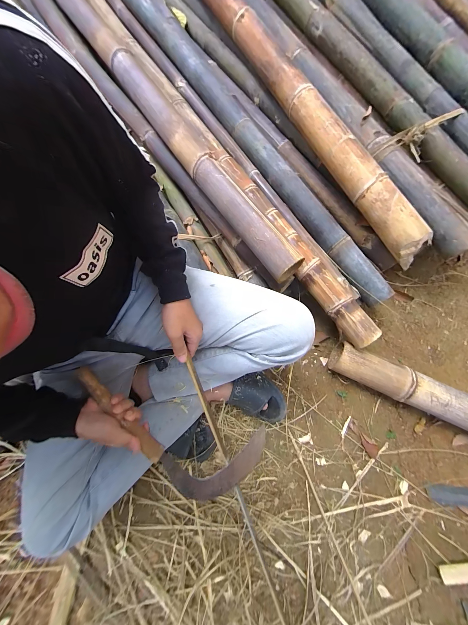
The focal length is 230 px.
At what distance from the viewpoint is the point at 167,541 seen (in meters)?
0.552

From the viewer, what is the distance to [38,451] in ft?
1.388

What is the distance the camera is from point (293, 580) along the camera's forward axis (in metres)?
0.540

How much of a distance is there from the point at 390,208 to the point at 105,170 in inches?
25.34

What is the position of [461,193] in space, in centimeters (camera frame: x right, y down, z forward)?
(59.3, -31.1, 59.2)

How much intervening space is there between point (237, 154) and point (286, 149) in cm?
18.3

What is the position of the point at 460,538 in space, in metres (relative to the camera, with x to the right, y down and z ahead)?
(0.558, 0.557, 0.558)

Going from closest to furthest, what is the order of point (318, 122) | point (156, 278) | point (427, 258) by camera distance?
point (156, 278) < point (318, 122) < point (427, 258)

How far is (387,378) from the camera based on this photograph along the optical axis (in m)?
0.571

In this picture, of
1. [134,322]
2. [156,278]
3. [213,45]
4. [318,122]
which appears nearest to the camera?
[156,278]

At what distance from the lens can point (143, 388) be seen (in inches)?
21.27

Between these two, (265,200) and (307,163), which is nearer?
(265,200)

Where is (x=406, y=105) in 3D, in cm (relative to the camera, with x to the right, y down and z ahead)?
(47.3, -56.8, 62.2)

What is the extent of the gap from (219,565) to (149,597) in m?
0.185

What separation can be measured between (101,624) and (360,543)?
62.7cm

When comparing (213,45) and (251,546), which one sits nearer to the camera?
(251,546)

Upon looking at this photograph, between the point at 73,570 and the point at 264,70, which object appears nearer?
the point at 73,570

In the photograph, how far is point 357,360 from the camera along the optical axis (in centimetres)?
58.3

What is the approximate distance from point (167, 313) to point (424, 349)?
30.21 inches

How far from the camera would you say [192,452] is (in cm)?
58.0

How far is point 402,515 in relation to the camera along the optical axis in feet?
1.892

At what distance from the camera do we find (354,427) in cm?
62.6

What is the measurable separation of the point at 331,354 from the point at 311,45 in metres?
1.033
